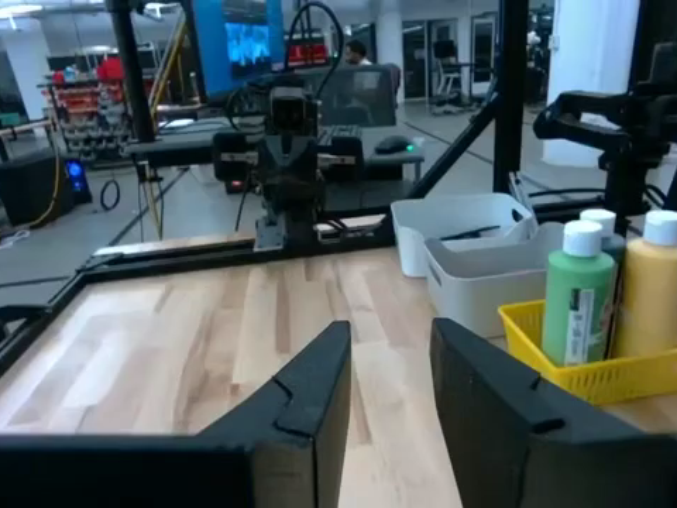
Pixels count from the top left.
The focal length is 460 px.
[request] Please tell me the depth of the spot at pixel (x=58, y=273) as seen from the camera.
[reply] about 3.278 meters
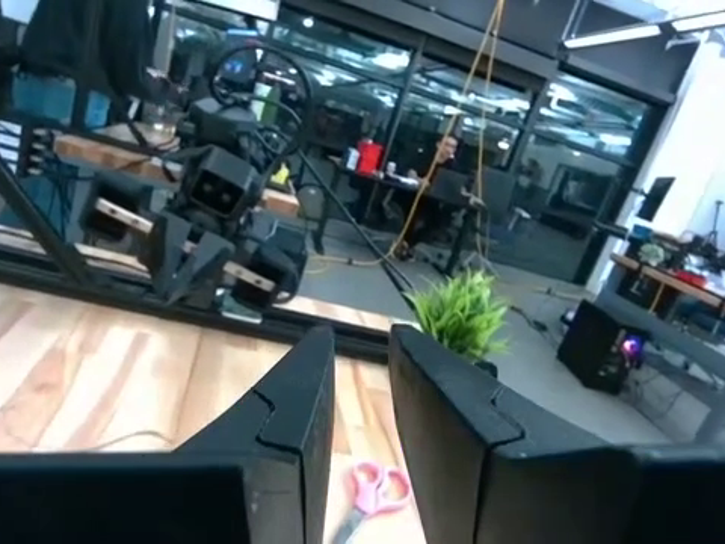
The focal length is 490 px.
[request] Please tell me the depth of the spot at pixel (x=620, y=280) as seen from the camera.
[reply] about 3.712 meters
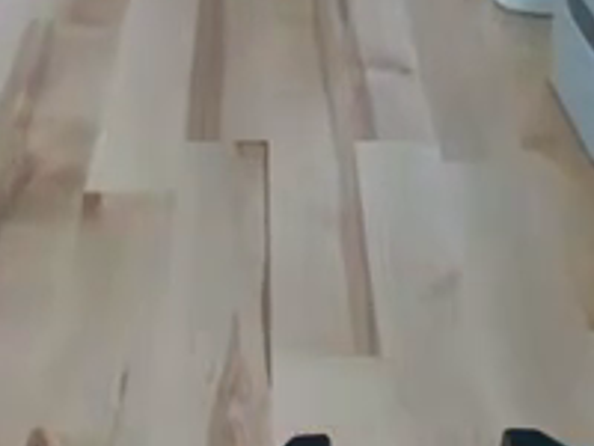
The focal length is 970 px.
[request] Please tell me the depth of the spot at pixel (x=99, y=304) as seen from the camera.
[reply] about 0.405 meters
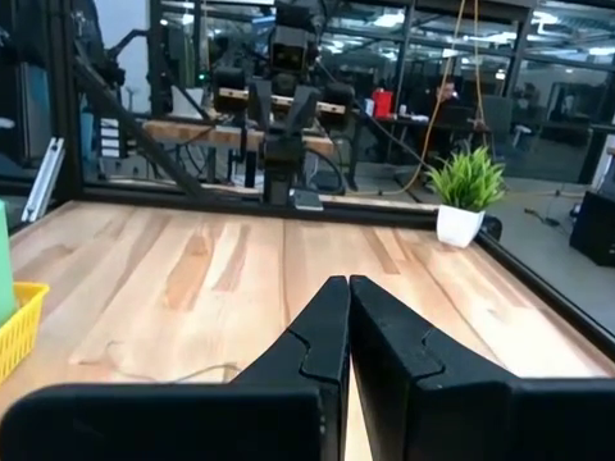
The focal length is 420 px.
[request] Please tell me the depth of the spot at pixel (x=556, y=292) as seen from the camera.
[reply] about 0.547 meters
